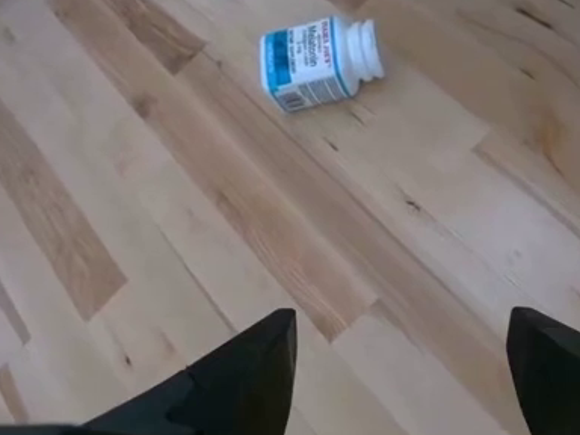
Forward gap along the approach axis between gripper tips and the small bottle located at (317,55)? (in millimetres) roughly 262 millimetres
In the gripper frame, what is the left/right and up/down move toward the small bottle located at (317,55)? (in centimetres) left: 4.1 centimetres; up: 6.2 centimetres
